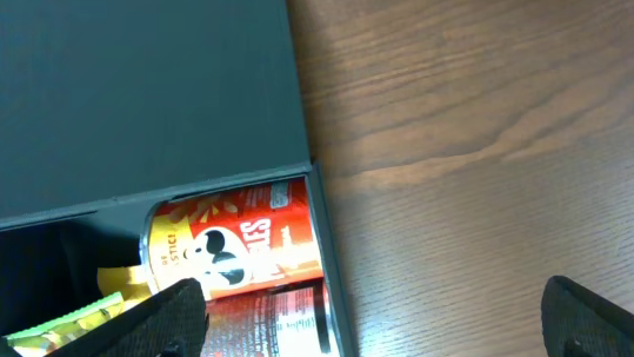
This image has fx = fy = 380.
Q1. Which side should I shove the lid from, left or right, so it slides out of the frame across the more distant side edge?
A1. left

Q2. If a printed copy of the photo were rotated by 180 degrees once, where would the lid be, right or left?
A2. right

